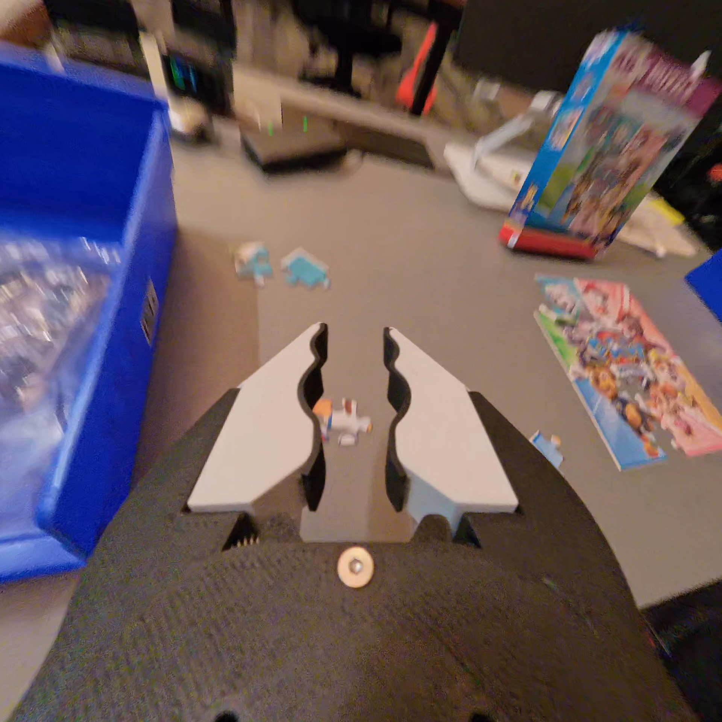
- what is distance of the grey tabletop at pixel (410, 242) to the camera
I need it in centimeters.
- 38.8 centimeters.
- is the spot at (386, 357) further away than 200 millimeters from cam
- No.
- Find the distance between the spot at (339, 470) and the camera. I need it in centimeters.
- Estimated at 22.4 centimeters.
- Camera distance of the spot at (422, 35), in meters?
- The depth is 3.197 meters.
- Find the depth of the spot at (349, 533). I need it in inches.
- Depth: 8.1 inches.
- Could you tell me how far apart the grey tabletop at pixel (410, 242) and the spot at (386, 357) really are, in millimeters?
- Estimated: 294 millimeters.
